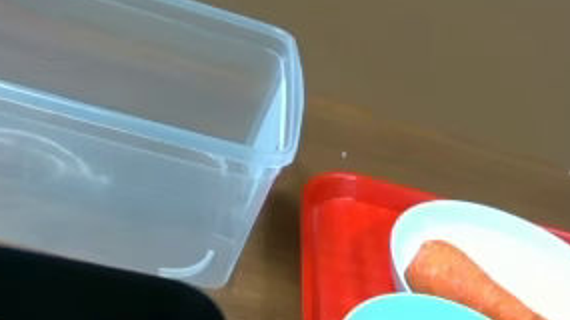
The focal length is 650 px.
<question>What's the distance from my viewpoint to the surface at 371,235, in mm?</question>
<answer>445 mm.</answer>
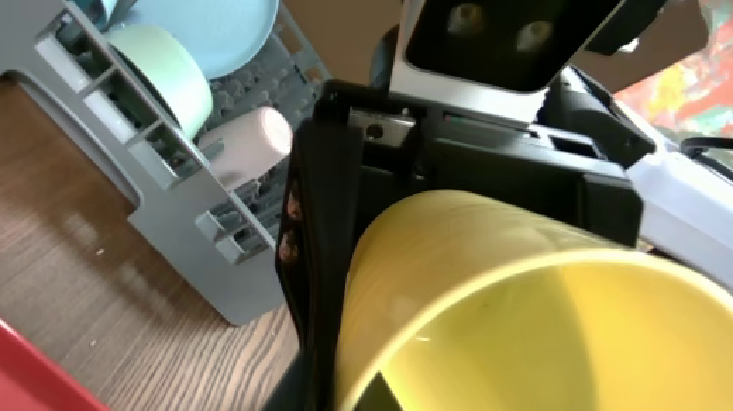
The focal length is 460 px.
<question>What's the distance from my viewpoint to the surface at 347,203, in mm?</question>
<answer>120 mm.</answer>
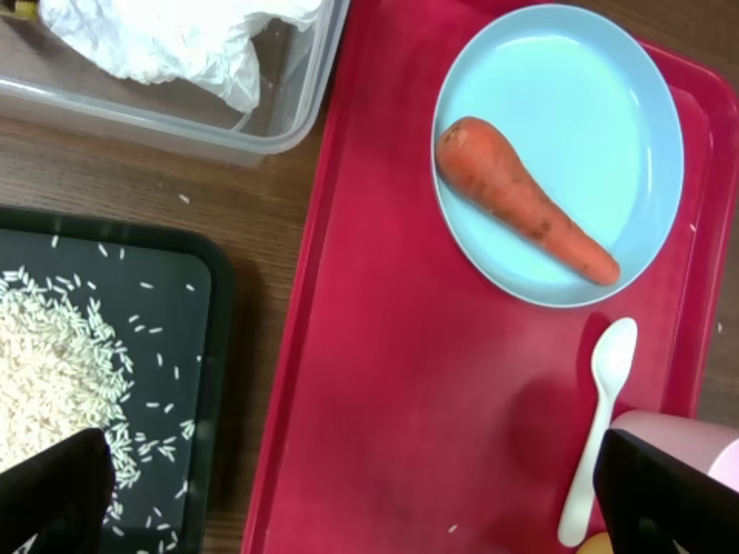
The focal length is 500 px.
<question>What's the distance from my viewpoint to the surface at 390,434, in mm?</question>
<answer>300 mm.</answer>
